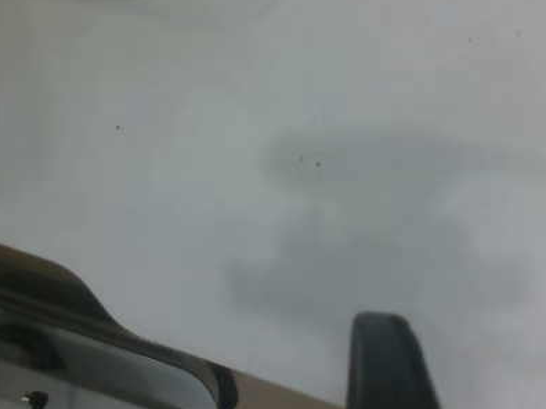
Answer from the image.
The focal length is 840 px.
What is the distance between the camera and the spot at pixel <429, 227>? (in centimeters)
approximately 48.3 centimeters
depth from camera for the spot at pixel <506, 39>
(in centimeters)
approximately 47.8 centimeters
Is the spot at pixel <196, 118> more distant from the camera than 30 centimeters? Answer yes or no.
yes
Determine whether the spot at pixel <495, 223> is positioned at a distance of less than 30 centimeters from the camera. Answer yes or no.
no
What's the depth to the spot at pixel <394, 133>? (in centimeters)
approximately 48.0 centimeters
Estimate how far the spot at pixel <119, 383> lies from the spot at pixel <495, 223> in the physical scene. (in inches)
approximately 24.3 inches
